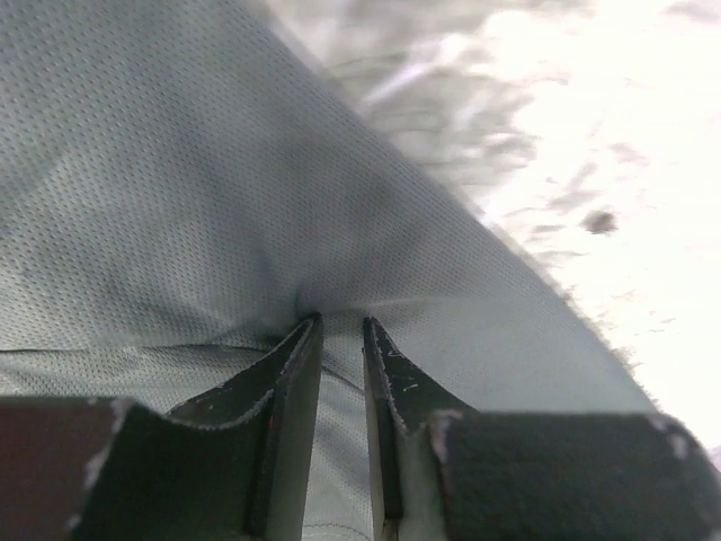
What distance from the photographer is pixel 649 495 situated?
30 millimetres

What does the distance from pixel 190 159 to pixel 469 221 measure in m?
0.085

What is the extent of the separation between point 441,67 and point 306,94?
3.5 cm

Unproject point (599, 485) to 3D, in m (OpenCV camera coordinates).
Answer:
(0.017, 0.015, 0.030)

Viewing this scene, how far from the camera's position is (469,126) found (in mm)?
123

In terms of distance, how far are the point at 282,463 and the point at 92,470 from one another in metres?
0.045

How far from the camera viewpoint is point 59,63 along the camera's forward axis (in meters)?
0.092

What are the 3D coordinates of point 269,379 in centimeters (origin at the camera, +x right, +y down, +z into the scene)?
(-1.8, 2.2, 9.0)

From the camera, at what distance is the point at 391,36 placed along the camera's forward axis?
10.4cm

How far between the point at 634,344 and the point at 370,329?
15.6cm

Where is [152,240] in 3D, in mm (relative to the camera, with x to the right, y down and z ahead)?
(-55, -9, 117)

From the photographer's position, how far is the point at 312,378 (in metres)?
0.110

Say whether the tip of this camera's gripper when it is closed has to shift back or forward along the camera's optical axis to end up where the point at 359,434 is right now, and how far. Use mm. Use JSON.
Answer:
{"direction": "forward", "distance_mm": 46}

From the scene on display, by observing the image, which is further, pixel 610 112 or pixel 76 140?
pixel 610 112

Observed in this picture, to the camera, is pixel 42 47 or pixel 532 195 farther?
pixel 532 195

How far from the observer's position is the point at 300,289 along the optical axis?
0.468 feet

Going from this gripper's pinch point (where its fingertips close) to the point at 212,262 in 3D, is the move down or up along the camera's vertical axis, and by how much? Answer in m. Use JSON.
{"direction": "up", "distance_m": 0.021}

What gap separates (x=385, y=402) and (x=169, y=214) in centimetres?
7.6

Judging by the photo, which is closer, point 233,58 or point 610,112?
point 233,58

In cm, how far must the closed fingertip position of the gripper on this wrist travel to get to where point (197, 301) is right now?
4.7

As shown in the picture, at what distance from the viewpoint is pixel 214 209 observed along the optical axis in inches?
4.68

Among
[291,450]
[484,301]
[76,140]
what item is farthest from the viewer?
[484,301]

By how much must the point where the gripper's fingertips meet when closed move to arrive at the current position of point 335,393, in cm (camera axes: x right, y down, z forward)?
(-0.3, 3.0, 2.6)

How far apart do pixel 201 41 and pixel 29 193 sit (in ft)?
0.178

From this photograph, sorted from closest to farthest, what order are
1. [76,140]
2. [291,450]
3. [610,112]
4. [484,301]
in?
[291,450], [76,140], [610,112], [484,301]

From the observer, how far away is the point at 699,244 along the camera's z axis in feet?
0.587

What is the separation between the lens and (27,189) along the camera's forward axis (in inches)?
4.03
